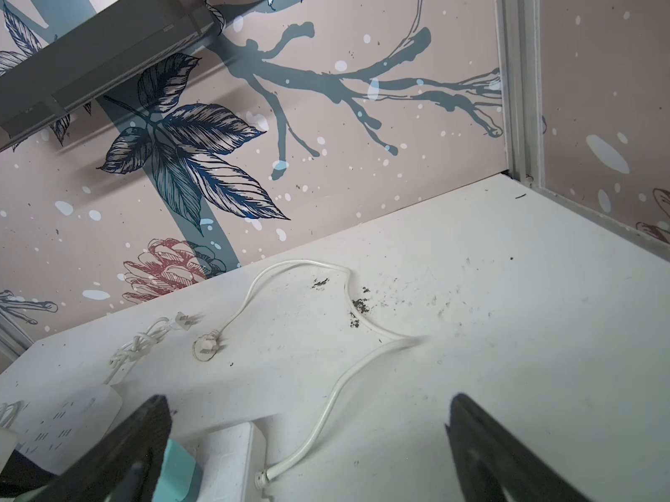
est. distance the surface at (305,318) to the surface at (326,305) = 3.3 cm
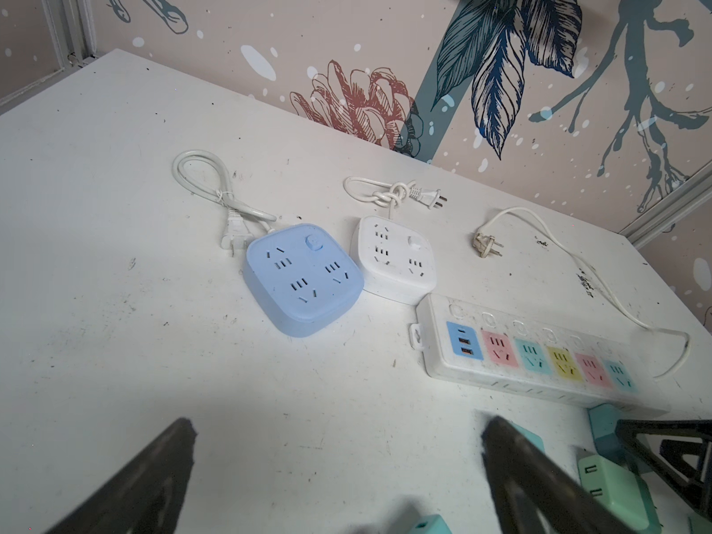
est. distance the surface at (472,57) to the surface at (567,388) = 49.0 cm
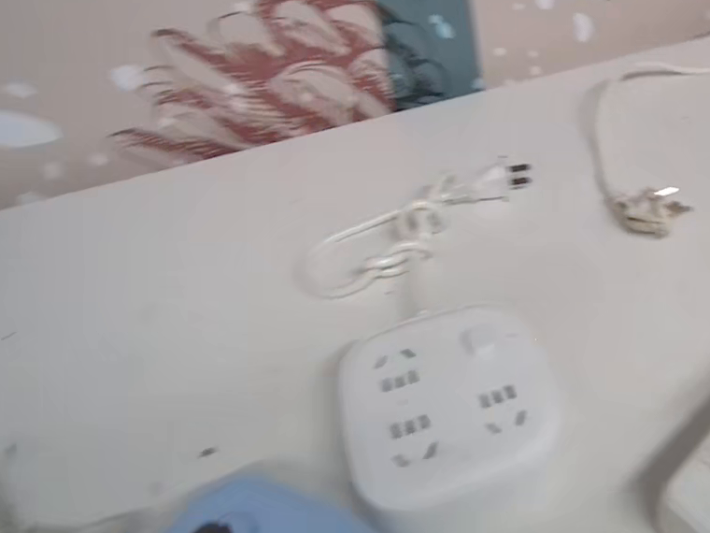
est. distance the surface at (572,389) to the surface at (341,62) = 34.3 cm
